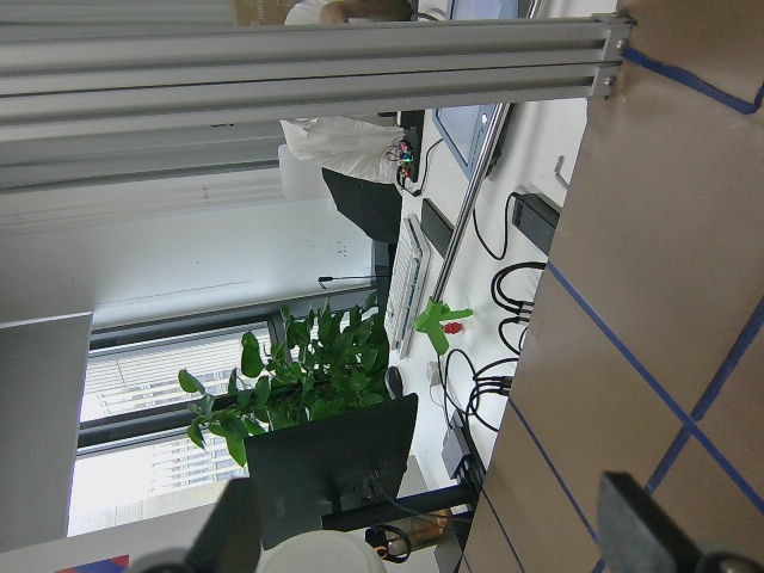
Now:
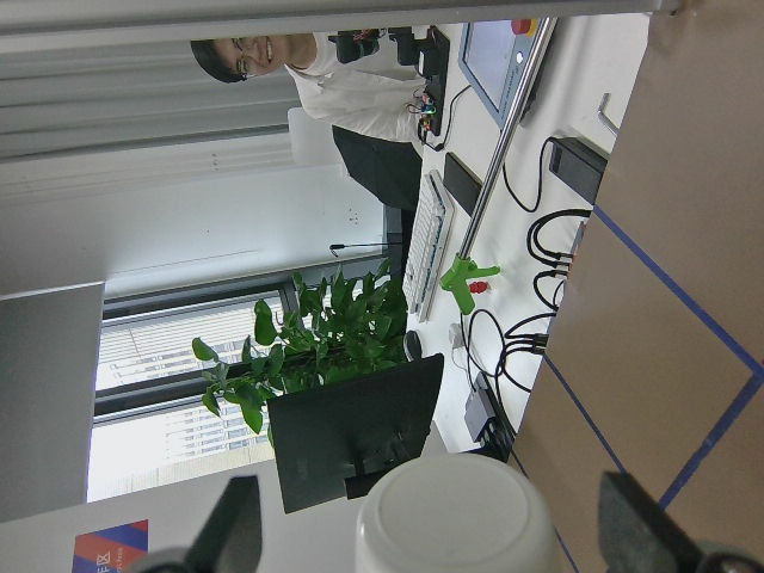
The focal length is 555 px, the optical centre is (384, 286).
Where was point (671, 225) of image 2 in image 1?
[611, 284]
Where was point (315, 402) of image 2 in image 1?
[294, 440]
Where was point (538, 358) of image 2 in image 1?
[505, 400]
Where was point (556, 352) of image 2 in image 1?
[519, 396]
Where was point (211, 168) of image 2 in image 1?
[202, 201]
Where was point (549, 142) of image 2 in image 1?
[512, 197]
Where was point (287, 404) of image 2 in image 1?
[266, 442]
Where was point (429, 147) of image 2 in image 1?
[407, 192]
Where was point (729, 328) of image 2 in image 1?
[662, 382]
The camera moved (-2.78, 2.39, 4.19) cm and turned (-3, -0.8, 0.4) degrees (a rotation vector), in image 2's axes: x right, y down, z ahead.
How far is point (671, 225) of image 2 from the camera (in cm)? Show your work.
Same point in image 1: (611, 284)
Lens distortion: small
Without the rotation = (611, 284) rotated by (3, 0.8, -0.4) degrees = (620, 253)
Parallax in x = 620 - 671 = -51 px
Pixels from centre = 620 - 384 = 236 px
Depth = (focal length × move right - pixels from centre × move ahead) / parallax = (555 × (-2.78) - 236 × 4.19) / (-51) = (-1542.9 - 988.84) / (-51) = -2531.74 / (-51) = 49.6 cm
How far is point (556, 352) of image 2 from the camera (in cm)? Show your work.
Same point in image 1: (519, 396)
Lens distortion: small
Without the rotation = (519, 396) rotated by (3, 0.8, -0.4) degrees = (527, 365)
Parallax in x = 527 - 556 = -29 px
Pixels from centre = 527 - 384 = 143 px
Depth = (focal length × move right - pixels from centre × move ahead) / parallax = (555 × (-2.78) - 143 × 4.19) / (-29) = (-1542.9 - 599.17) / (-29) = -2142.07 / (-29) = 73.9 cm
